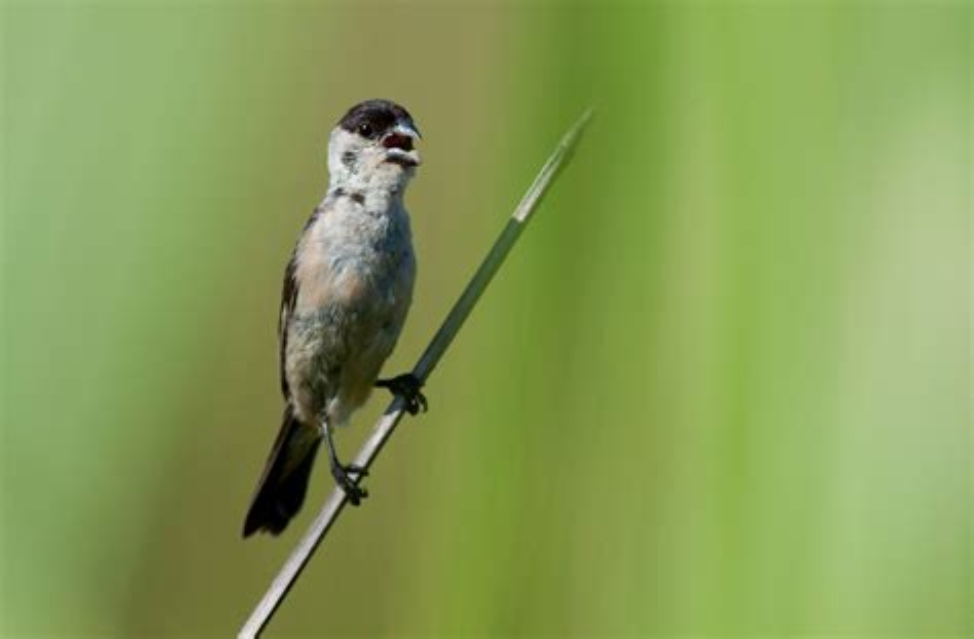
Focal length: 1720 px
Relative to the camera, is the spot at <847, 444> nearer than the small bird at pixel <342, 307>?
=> Yes
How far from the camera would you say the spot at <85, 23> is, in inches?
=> Around 10.3 in
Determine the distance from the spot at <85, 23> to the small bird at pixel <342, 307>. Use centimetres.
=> Around 16.5 cm
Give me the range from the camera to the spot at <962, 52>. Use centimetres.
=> Around 20.2 cm
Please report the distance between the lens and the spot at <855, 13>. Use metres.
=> Around 0.210 m
